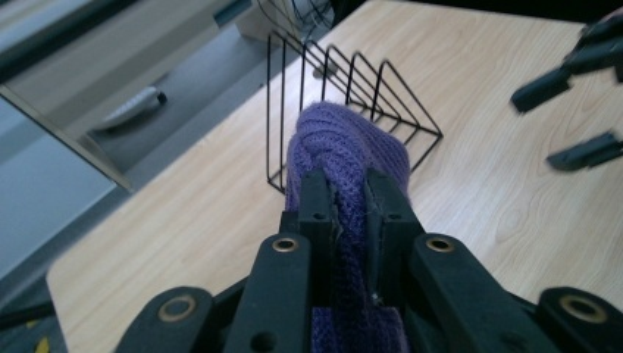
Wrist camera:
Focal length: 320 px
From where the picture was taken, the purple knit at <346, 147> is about 4.5 in away.
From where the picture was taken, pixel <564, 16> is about 44.7 in away.
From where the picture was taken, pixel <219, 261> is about 15.8 in away.
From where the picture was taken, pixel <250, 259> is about 15.4 in away.
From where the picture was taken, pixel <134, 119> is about 69.9 in away.
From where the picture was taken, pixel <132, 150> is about 63.2 in away.
